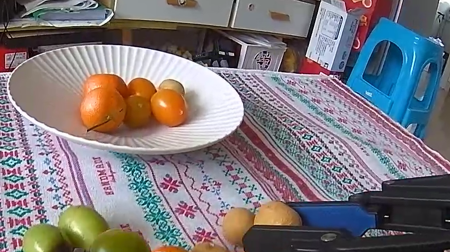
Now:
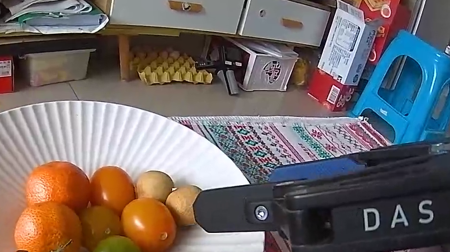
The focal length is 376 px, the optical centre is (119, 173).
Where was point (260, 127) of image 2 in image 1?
[244, 75]
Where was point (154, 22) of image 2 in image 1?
[153, 16]
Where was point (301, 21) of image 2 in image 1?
[288, 14]
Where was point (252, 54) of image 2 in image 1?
[244, 45]
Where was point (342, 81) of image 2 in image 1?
[328, 68]
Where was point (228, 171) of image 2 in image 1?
[217, 82]
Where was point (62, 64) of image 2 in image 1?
hidden
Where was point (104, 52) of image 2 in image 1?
hidden
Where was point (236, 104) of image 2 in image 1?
hidden
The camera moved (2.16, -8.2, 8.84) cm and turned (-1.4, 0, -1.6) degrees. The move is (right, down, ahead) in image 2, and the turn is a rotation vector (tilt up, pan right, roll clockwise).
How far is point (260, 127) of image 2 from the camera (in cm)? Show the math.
Match in image 1: (244, 75)
Lens distortion: too large to triangulate
Depth by eye ≈ 33.7 cm
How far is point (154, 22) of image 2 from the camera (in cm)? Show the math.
Match in image 1: (153, 16)
Lens distortion: too large to triangulate
Depth by eye ≈ 90.5 cm
